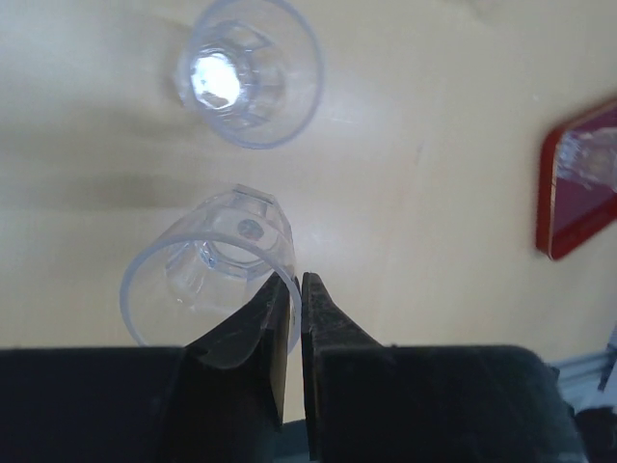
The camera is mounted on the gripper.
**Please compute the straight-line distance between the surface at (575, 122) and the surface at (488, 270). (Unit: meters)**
0.178

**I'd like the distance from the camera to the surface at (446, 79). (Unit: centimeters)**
30.6

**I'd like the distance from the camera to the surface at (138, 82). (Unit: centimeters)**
20.1

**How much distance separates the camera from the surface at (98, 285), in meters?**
0.222

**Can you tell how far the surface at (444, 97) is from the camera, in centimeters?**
31.1

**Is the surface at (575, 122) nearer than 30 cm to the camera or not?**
no

